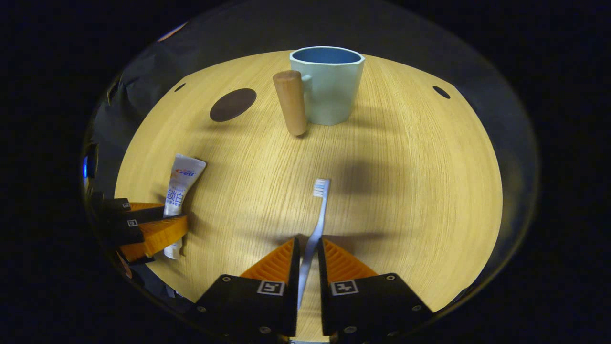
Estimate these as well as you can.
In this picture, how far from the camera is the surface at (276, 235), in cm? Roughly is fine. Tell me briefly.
The distance between the lens and the surface at (276, 235) is 14 centimeters.
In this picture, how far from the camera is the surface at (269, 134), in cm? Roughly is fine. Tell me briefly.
The distance between the lens and the surface at (269, 134) is 18 centimeters.
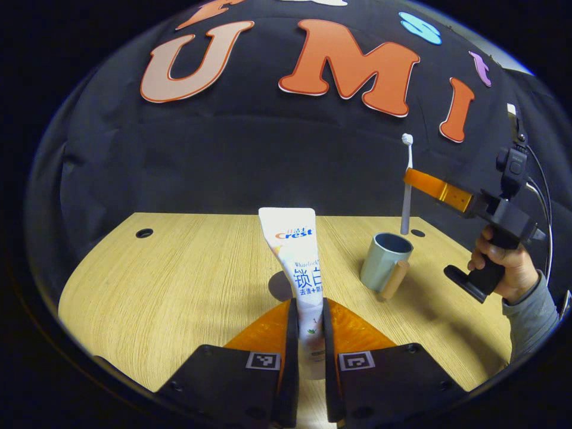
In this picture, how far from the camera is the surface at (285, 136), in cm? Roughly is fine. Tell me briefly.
The distance between the lens and the surface at (285, 136) is 44 centimeters.
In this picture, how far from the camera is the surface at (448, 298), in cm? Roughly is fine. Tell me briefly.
The distance between the lens and the surface at (448, 298) is 28 centimeters.
